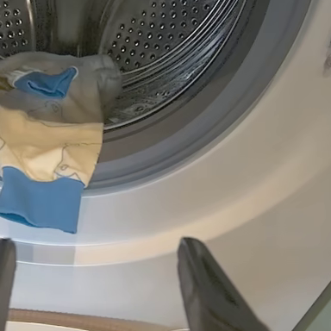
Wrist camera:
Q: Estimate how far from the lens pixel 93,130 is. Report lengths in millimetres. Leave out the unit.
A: 379
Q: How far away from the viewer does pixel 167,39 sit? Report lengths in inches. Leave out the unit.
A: 13.8
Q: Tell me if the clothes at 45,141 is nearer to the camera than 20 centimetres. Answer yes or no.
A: no
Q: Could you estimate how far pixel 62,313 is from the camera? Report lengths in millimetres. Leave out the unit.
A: 452
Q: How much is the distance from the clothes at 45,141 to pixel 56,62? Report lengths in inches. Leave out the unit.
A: 2.9
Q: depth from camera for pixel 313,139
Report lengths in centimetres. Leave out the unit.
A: 35.8
